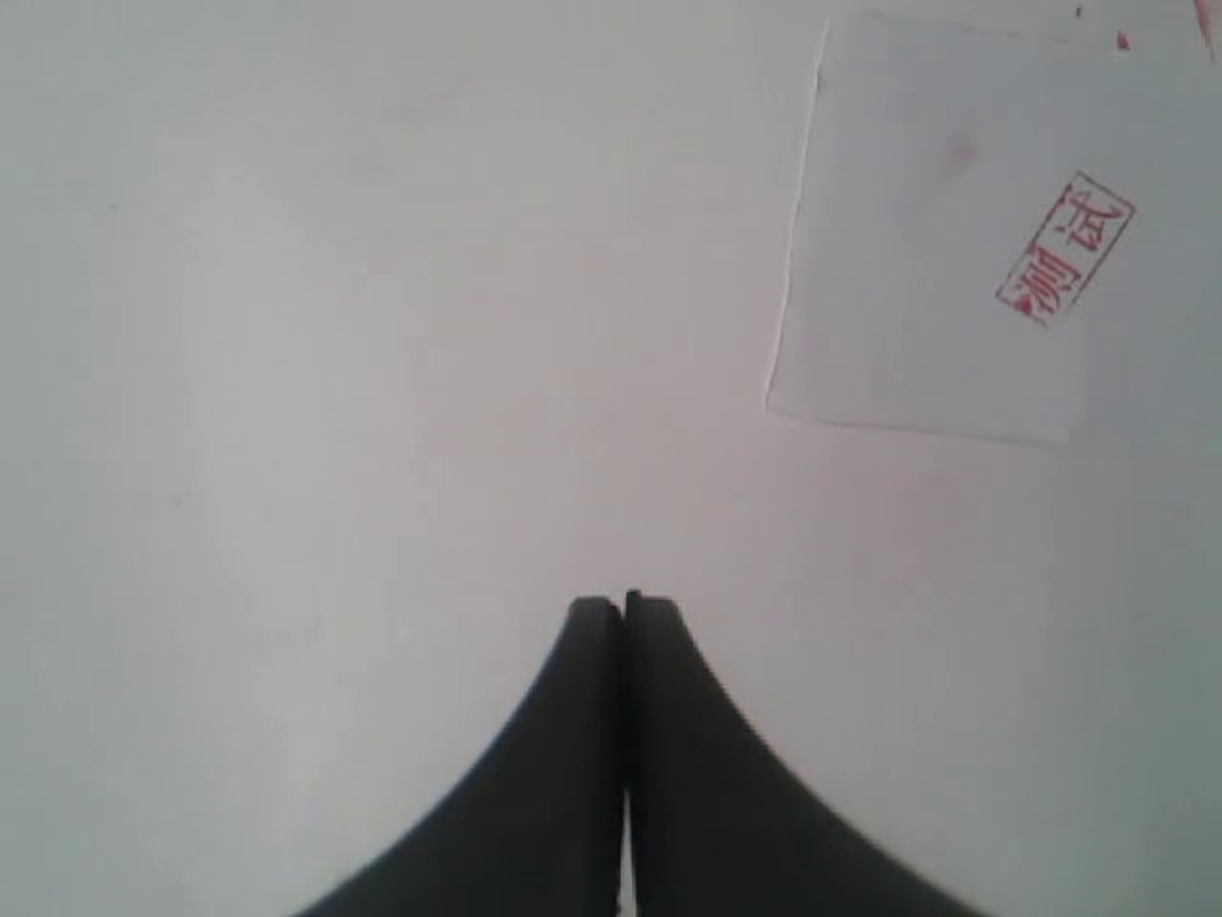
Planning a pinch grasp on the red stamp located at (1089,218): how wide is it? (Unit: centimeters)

1.9cm.

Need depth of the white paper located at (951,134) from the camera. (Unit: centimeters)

25.4cm.

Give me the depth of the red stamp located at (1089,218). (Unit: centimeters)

25.7cm.

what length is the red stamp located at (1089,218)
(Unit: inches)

1.6in.

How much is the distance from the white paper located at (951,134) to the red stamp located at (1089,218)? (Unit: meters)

0.044m.

